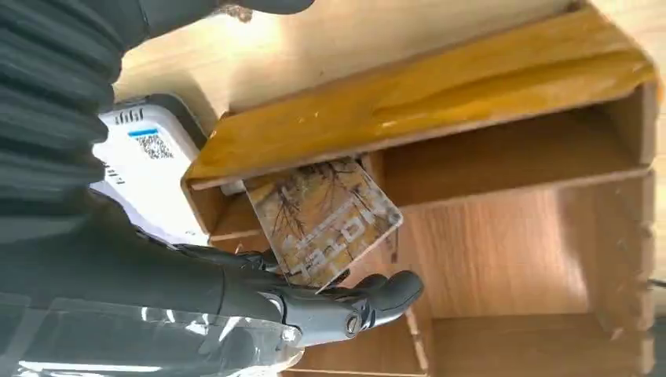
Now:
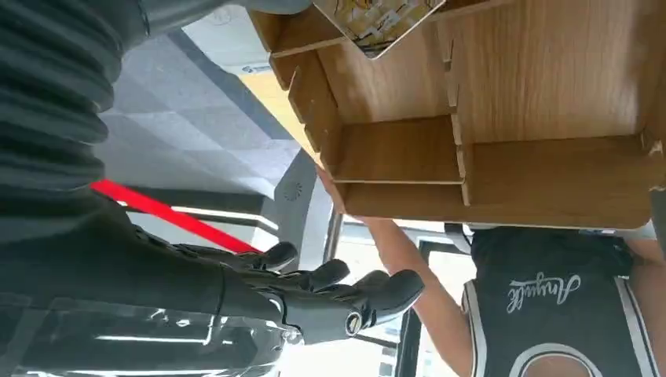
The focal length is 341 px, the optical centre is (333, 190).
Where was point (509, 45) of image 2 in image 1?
[453, 228]
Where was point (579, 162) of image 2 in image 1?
[545, 344]
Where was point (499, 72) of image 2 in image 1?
[448, 252]
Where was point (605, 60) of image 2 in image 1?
[544, 243]
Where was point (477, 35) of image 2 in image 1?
[422, 219]
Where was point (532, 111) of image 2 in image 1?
[487, 288]
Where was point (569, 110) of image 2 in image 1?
[522, 288]
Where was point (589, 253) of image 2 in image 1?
out of view
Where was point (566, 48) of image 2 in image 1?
[507, 232]
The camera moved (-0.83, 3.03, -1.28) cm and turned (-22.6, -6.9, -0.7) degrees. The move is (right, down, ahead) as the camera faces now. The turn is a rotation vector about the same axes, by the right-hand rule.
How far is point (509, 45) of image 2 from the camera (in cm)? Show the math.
Match in image 1: (453, 228)
Lens distortion: small
Without the rotation = (453, 228) rotated by (22.6, 6.9, 0.7) degrees = (507, 91)
Parallax in y = 91 - 45 = 46 px
Pixels from centre = 91 - 190 = -99 px
Depth = (focal length · move down - pixels from centre · move ahead) / parallax = (341 · 3.03 - (-99) · (-1.28)) / 46 = (1033.23 - 126.72) / 46 = 906.51 / 46 = 19.7 cm
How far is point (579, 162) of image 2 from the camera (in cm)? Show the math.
Match in image 1: (545, 344)
Lens distortion: small
Without the rotation = (545, 344) rotated by (22.6, 6.9, 0.7) degrees = (581, 209)
Parallax in y = 209 - 162 = 47 px
Pixels from centre = 209 - 190 = 19 px
Depth = (focal length · move down - pixels from centre · move ahead) / parallax = (341 · 3.03 - 19 · (-1.28)) / 47 = (1033.23 - (-24.32)) / 47 = 1057.55 / 47 = 22.5 cm
